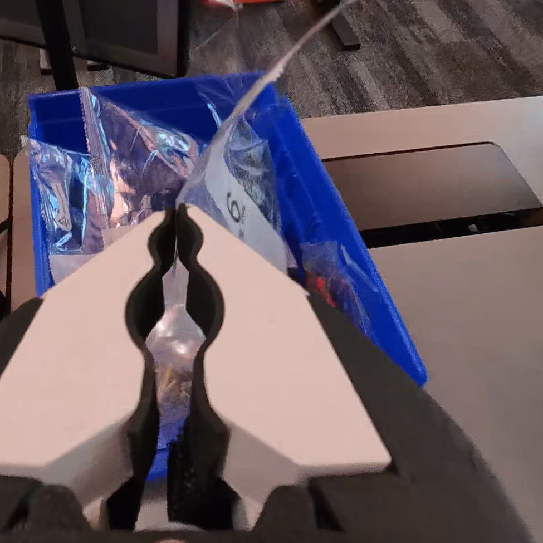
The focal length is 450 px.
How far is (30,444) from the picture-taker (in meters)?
0.06

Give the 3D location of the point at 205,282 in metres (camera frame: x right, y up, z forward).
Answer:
(-0.016, -0.002, 0.099)

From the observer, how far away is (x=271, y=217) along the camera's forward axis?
1.150ft

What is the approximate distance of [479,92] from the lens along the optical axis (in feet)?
6.28

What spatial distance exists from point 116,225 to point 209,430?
0.858 feet

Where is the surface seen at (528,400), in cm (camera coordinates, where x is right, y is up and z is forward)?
(19.1, -9.9, 40.8)

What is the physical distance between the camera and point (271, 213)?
353mm

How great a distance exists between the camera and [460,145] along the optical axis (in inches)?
21.78

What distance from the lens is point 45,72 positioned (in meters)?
1.53

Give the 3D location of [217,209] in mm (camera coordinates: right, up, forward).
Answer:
(-30, 33, 229)

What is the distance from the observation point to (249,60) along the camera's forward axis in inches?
70.23

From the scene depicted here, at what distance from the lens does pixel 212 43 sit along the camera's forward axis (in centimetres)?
179.8

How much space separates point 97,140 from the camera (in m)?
0.31

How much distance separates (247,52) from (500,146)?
150.4 centimetres
